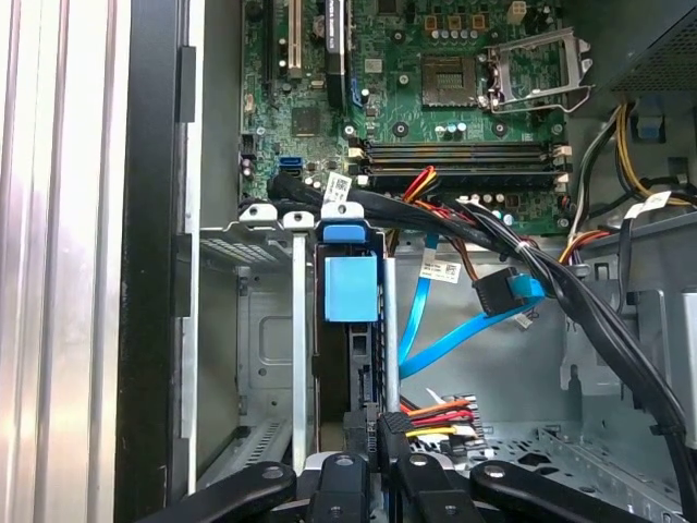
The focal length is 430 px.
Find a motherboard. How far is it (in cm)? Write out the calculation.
Pixel: (371, 92)
Edges: (243, 117), (564, 117)
Size in the image = 564 - 243 = 321 px
Actual size ~ 24.3 cm
Depth = focal length * actual size / size in the image = 430 * 24.3 / 321 = 32.6 cm
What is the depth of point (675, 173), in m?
0.332
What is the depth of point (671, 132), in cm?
33.6
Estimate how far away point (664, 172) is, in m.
0.332
